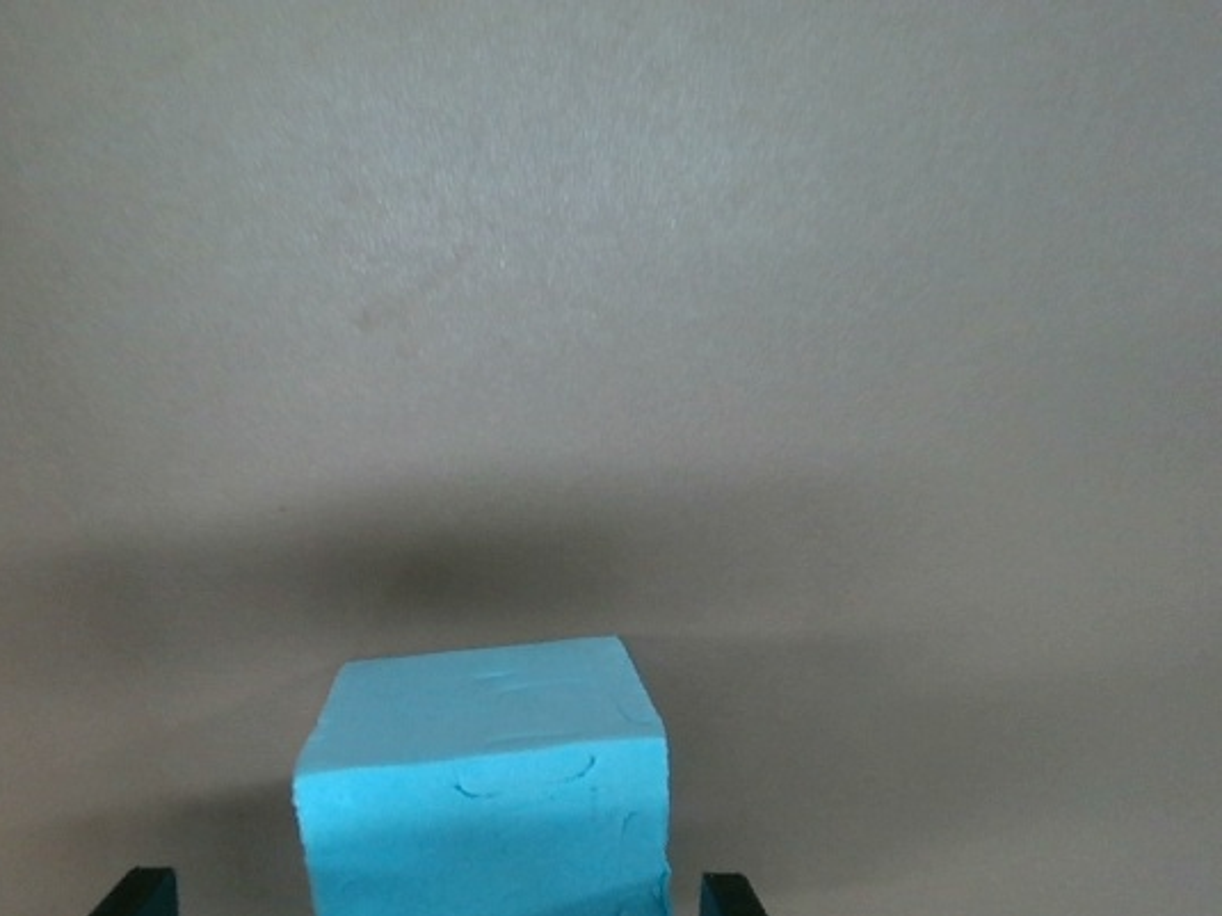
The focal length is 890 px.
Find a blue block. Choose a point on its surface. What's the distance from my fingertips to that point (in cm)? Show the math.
Where the fingertips would meet: at (442, 892), depth ≈ 16.4 cm
Blue block: at (483, 789), depth ≈ 13.8 cm
Ahead = object depth - fingertip depth = 13.8 - 16.4 = -2.6 cm
Right of the fingertips ≈ 0.8 cm
Down from the fingertips ≈ -2.6 cm
Distance = √(ahead² + right² + down²) = √((-2.6)² + 0.8² + (-2.6)²) = 3.8 cm
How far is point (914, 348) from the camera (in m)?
0.185
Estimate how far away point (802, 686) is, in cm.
20.0
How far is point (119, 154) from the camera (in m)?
0.175
